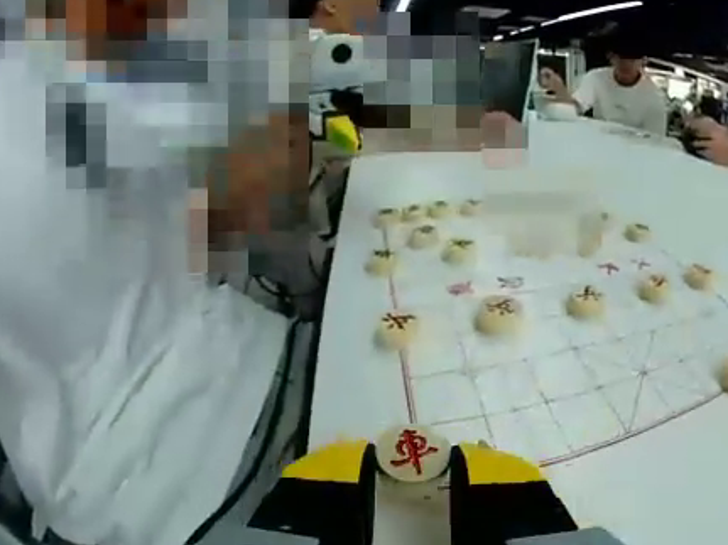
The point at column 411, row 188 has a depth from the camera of 17.9 inches.
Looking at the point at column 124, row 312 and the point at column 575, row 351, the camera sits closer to the point at column 575, row 351.
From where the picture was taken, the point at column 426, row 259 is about 10.8 inches away.
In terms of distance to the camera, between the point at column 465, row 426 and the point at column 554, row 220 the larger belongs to the point at column 554, row 220.
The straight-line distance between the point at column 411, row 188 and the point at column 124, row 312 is 14.4 inches.
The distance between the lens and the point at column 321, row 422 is 6.0 inches.
